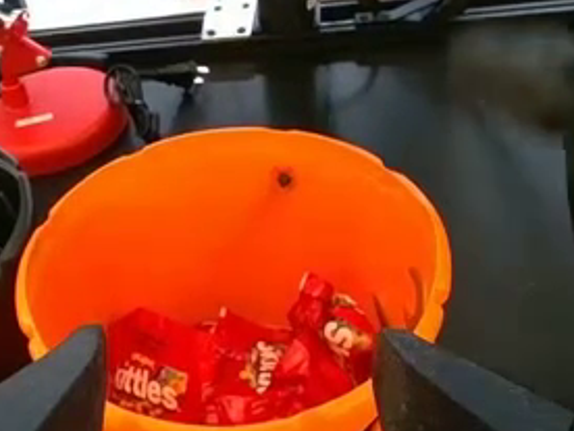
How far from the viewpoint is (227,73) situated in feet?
2.15

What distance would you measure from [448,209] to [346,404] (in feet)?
0.97

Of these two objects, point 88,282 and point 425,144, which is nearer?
point 88,282

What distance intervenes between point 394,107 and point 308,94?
2.95 inches

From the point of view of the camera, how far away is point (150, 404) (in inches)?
11.93

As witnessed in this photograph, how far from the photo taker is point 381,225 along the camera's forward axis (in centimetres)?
32.2

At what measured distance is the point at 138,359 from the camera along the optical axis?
0.32 metres

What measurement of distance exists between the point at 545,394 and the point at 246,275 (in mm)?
169

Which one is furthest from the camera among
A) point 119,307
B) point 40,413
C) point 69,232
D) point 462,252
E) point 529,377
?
point 462,252

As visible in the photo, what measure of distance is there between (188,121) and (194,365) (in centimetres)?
32.1

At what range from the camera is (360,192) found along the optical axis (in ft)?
1.09

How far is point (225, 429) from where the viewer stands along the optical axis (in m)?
0.22

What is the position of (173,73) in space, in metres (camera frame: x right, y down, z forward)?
(-0.107, -0.131, 0.625)

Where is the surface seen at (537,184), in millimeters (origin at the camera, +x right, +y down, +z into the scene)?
(169, -21, 509)

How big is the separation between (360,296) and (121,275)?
119 millimetres

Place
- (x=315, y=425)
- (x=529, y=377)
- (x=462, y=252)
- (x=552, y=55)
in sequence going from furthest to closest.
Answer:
(x=552, y=55) > (x=462, y=252) > (x=529, y=377) > (x=315, y=425)

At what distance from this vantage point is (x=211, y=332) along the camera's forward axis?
1.214ft

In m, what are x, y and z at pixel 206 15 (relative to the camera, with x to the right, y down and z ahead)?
(-0.086, -0.208, 0.708)

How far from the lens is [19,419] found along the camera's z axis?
6.9 centimetres

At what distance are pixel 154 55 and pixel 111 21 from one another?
9.9cm

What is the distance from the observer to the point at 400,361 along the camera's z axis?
9.3 cm

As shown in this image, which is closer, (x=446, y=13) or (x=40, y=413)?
(x=40, y=413)

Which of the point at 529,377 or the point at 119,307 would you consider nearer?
the point at 119,307
